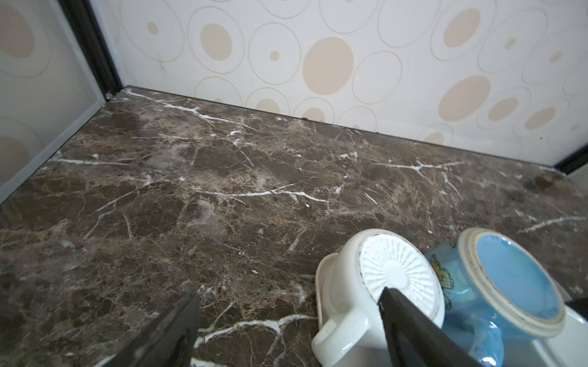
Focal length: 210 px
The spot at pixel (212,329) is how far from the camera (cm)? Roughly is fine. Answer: The depth is 20cm.
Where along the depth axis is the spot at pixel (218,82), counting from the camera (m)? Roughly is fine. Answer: It's roughly 0.44m from the lens.
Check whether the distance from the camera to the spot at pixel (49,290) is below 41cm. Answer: yes
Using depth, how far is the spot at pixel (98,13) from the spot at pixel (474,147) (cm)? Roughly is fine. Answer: It comes to 89cm.
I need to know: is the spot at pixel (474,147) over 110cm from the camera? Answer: no
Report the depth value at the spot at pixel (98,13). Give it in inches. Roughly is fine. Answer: Estimated at 14in.
